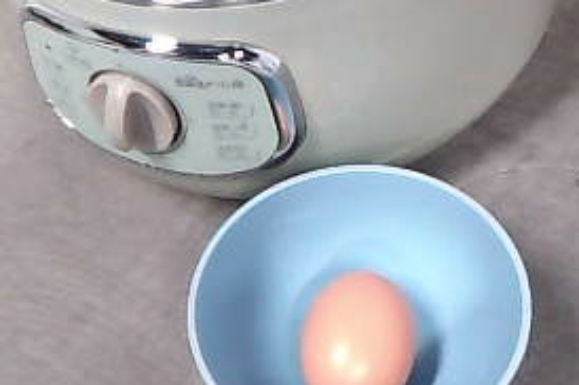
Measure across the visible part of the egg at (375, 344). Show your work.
Physical size ≈ 4.3 cm
Edges: (301, 344), (417, 344)
Size in pixels = 417 − 301 = 116 px
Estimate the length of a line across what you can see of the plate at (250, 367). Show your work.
Physical size ≈ 12.0 cm
Edges: (189, 318), (531, 318)
Size in pixels = 531 − 189 = 342 px
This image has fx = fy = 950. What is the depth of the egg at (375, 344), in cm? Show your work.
Depth = focal length × physical size ÷ size in pixels = 950 × 4.3 ÷ 116 = 35.2 cm
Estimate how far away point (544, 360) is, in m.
0.375
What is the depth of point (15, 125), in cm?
50.0
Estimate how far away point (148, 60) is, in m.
0.346
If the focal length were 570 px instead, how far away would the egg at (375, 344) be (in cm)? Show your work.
Depth = focal length × physical size ÷ size in pixels = 570 × 4.3 ÷ 116 = 21.1 cm
